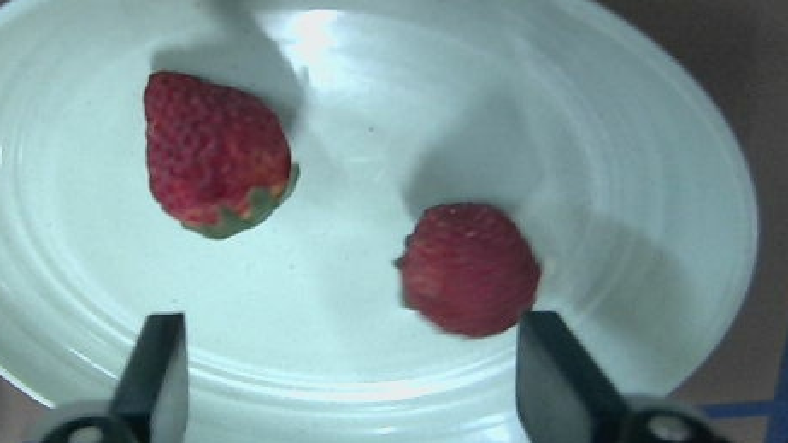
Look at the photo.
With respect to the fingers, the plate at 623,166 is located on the right.
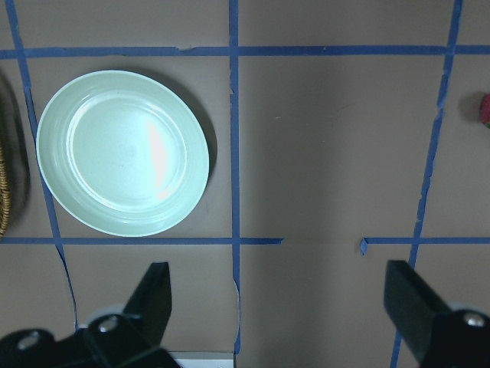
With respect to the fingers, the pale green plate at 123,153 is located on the left.
